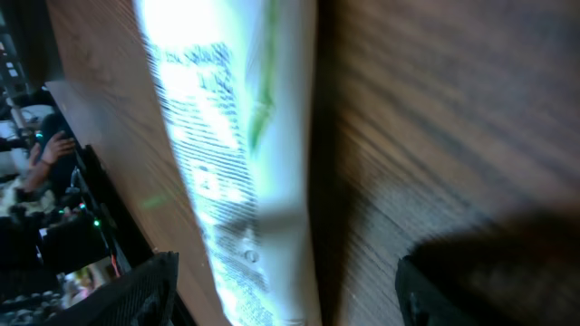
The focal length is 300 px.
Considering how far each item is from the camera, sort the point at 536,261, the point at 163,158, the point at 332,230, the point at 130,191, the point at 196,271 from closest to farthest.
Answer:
1. the point at 536,261
2. the point at 332,230
3. the point at 163,158
4. the point at 196,271
5. the point at 130,191

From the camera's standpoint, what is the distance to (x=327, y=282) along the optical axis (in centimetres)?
12.9

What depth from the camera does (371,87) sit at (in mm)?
87

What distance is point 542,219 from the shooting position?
0.066 meters

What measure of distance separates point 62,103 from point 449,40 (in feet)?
2.157

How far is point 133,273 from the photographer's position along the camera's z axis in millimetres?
76

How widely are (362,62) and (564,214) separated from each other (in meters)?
0.060

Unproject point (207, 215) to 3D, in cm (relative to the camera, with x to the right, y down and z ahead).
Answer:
(-2.9, 2.0, 10.8)

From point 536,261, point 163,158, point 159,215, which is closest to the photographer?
point 536,261

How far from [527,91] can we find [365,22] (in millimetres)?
43

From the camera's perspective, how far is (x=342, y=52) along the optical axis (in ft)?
0.296

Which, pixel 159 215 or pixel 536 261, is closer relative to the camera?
pixel 536 261

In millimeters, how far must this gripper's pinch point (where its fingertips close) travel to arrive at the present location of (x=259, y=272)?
17

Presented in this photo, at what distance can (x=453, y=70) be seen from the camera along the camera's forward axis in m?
0.070

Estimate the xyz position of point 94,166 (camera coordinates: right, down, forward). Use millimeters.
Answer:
(-292, 7, 441)

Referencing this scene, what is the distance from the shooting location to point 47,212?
0.373 meters

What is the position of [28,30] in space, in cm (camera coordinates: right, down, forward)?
(-33.7, -17.1, 37.9)

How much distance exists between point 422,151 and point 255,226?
57 millimetres

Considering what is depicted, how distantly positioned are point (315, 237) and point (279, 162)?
0.052 metres

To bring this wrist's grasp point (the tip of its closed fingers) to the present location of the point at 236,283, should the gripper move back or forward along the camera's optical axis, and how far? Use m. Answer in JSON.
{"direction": "forward", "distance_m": 0.022}

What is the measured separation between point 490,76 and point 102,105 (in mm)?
364

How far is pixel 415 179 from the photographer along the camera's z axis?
0.085 meters

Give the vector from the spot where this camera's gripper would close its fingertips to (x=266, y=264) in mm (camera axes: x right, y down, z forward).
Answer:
(-7, 2, 10)

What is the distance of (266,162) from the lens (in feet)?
0.287

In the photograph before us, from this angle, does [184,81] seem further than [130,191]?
No

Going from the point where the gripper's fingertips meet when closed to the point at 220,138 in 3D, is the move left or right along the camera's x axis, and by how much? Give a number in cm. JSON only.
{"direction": "left", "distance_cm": 2.0}

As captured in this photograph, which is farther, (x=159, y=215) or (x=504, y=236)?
(x=159, y=215)
